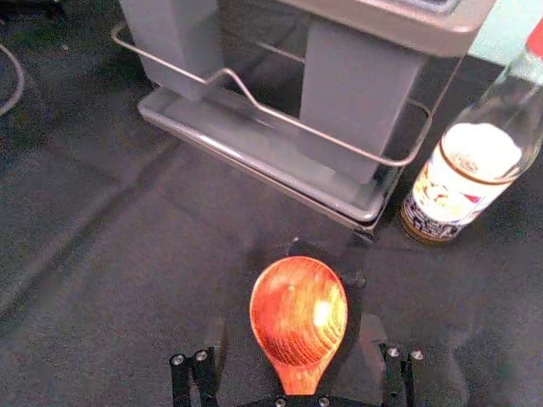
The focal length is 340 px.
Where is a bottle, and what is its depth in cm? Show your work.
Position in the image: (490, 144)
Opposite edges: (460, 113), (524, 170)
Size in pixels = √((524 − 460)² + (170 − 113)²) = 86 px
Real size ≈ 4.5 cm
Distance = focal length × real size / size in pixels = 340 × 4.5 / 86 = 17.8 cm
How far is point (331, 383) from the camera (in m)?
0.211
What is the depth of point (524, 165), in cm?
17.6
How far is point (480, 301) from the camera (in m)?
0.239
